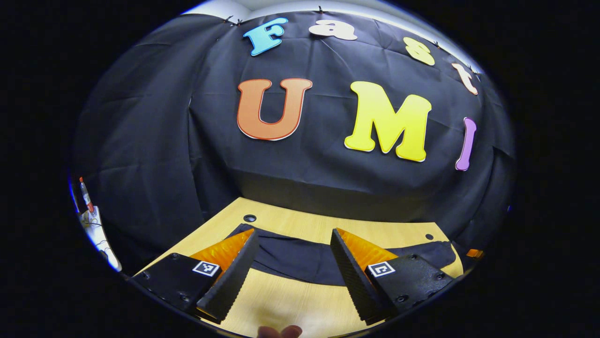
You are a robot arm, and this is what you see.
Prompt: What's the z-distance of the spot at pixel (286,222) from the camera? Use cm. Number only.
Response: 54.7

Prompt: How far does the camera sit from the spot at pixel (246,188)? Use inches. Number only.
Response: 25.2

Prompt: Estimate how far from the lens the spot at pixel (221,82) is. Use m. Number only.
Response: 0.493

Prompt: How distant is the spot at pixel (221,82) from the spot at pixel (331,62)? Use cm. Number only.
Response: 47.4

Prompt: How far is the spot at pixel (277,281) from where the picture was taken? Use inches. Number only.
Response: 10.9

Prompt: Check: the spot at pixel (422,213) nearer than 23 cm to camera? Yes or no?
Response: No.

